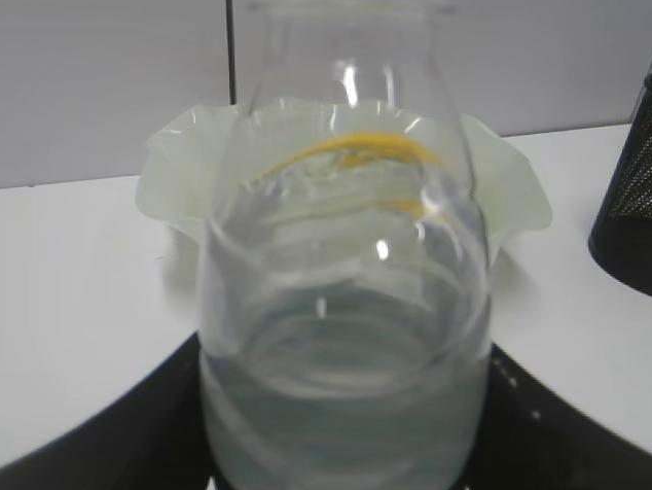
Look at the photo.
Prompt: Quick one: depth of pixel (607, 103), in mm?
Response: 473 mm or so.

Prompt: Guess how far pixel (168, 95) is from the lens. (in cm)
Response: Somewhere near 32.8 cm.

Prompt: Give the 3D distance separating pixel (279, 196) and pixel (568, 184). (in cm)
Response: Around 21.9 cm, point to point.

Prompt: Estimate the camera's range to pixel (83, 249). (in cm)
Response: Roughly 27.8 cm from the viewpoint.

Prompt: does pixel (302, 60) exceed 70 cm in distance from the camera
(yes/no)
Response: No.

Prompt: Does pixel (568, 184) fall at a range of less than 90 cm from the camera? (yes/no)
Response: Yes.

